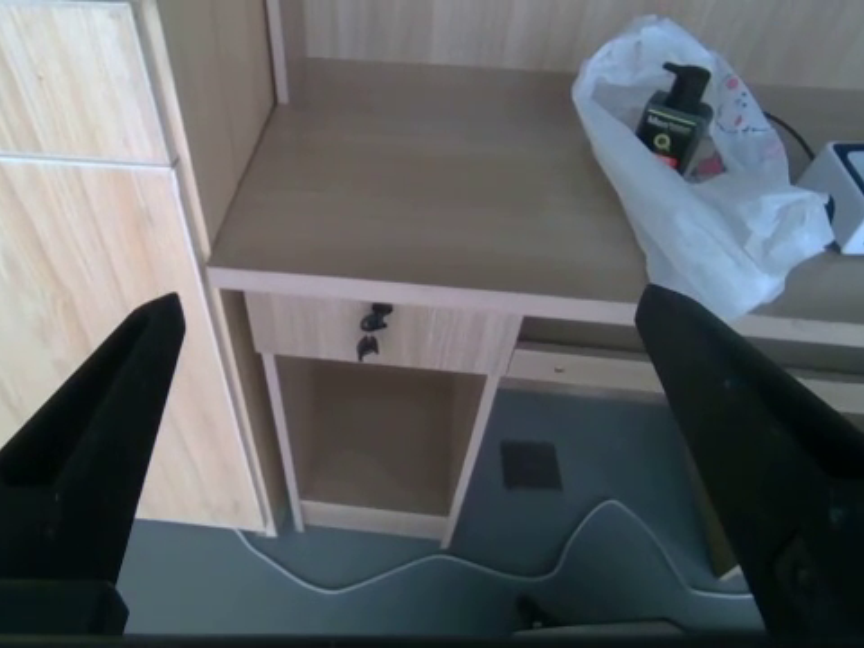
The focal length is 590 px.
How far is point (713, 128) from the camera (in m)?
0.581
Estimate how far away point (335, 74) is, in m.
0.762
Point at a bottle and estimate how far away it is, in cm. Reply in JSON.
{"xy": [679, 116], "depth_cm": 56.2}
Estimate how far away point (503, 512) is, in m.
1.049
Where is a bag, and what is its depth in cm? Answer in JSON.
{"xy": [726, 227], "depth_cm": 47.0}
